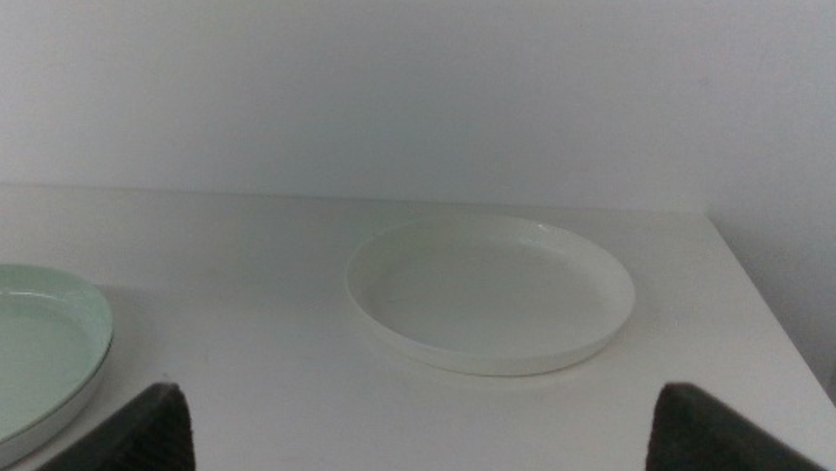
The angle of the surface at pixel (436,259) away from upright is 85 degrees.
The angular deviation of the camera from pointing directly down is 63 degrees.
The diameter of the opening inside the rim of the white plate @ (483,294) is 0.174m.
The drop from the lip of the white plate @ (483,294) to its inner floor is 0.016m.
